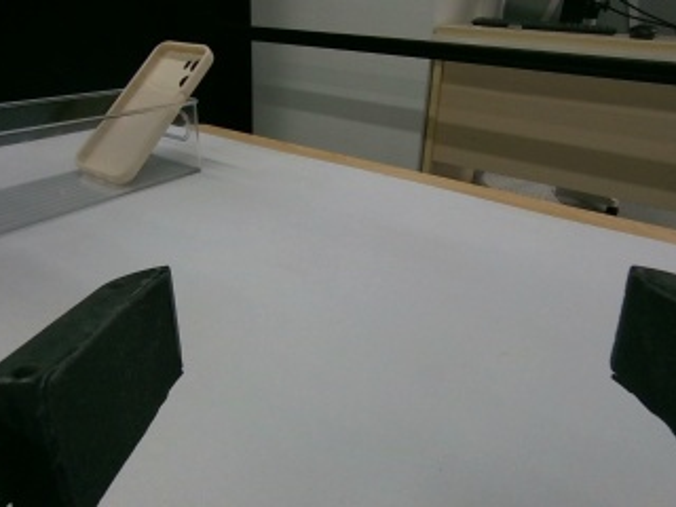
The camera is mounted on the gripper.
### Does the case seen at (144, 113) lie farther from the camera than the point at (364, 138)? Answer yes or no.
no

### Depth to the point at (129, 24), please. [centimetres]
about 117.5cm

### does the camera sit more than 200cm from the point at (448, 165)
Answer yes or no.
no

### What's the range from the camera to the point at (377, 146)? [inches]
about 64.6in

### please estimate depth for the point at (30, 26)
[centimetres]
about 100.3cm

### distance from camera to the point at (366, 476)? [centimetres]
about 18.0cm

